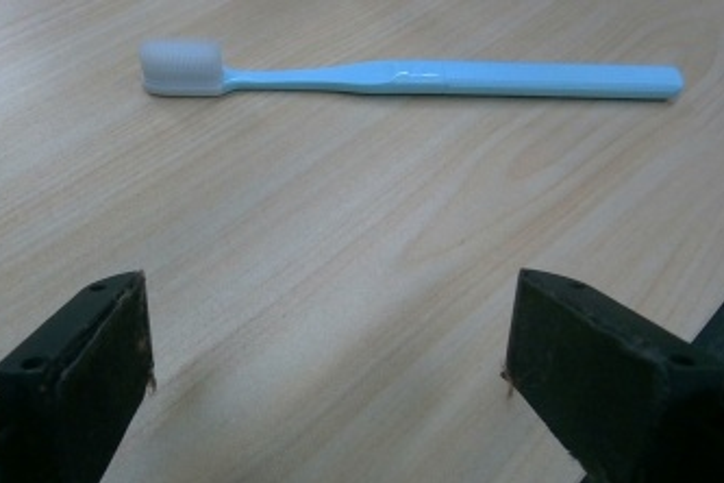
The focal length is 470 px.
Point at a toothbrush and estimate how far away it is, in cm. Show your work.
Pixel: (185, 70)
Endpoints: (142, 67), (679, 72)
Apparent size = sqrt((679 - 142)**2 + (72 - 67)**2) = 537 px
True size ~ 18.6 cm
Distance = focal length * true size / apparent size = 470 * 18.6 / 537 = 16.3 cm
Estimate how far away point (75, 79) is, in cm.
16.5
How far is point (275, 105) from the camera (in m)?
0.162
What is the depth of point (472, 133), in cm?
15.8
